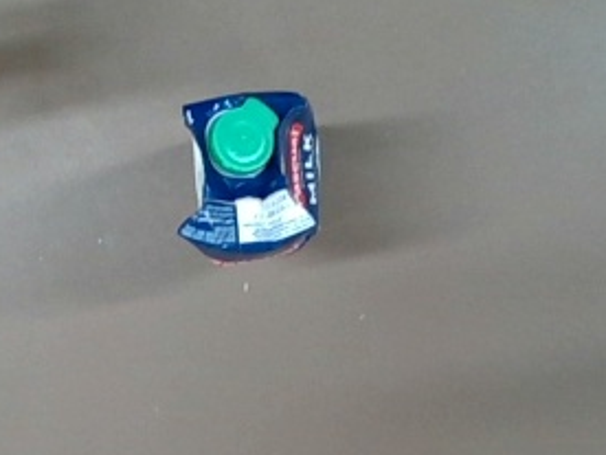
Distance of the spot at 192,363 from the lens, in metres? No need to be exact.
0.61 metres.
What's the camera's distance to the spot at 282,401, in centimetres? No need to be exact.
61 centimetres.
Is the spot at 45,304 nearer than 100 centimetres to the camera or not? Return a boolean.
True
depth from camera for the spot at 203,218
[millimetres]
410 millimetres.
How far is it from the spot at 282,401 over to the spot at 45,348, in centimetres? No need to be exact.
18 centimetres.
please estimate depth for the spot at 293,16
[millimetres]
604 millimetres.
